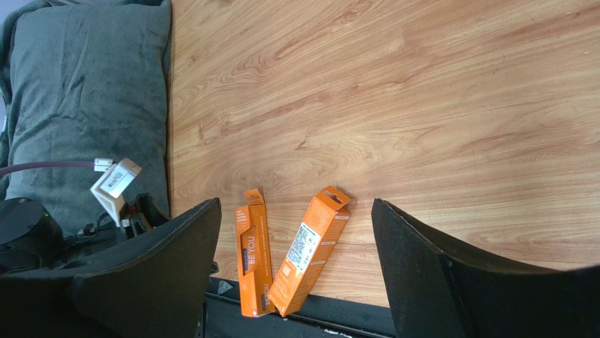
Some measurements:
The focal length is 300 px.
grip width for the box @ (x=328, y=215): 0.048 m.
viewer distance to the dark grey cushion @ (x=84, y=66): 0.634 m.
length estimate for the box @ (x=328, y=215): 0.173 m.
